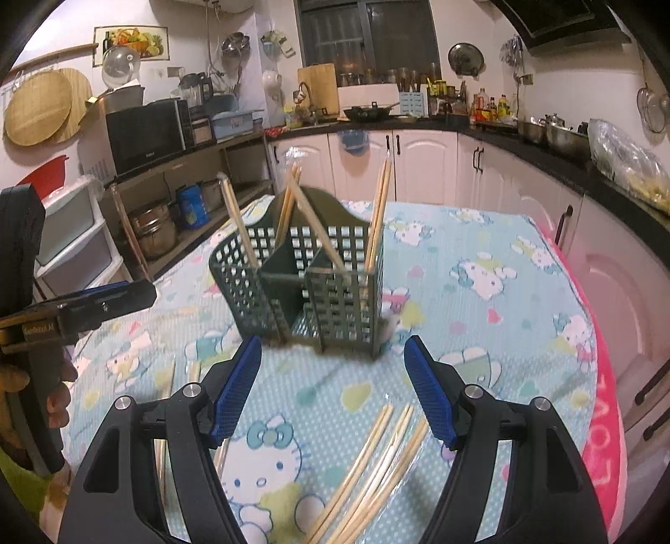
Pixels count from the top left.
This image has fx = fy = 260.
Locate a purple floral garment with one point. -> I'd need a view that shows the purple floral garment, and this one doesn't.
Tell me the distance between the camera and the point at (336, 354). -> 10.6 inches
What's the depth to the point at (349, 283)? -> 8.6 inches
